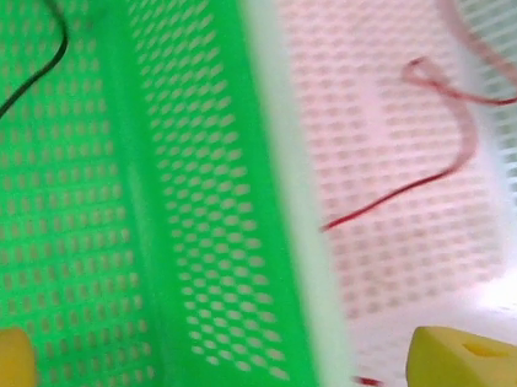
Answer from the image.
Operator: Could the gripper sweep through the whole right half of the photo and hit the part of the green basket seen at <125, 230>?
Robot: no
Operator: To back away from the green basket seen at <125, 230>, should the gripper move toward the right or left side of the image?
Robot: right
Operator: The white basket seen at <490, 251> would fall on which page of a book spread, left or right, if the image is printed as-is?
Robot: right
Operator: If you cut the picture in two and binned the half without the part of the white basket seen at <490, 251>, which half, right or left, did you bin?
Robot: left
